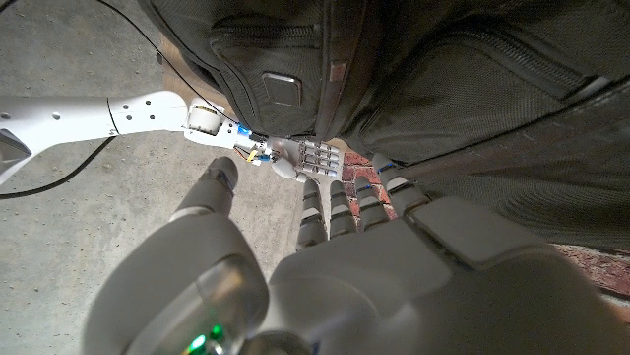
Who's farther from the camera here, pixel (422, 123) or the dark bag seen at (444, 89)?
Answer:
pixel (422, 123)
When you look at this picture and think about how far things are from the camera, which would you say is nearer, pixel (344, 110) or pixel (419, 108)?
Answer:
I'd say pixel (419, 108).
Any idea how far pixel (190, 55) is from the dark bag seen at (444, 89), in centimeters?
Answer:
roughly 19.4 cm
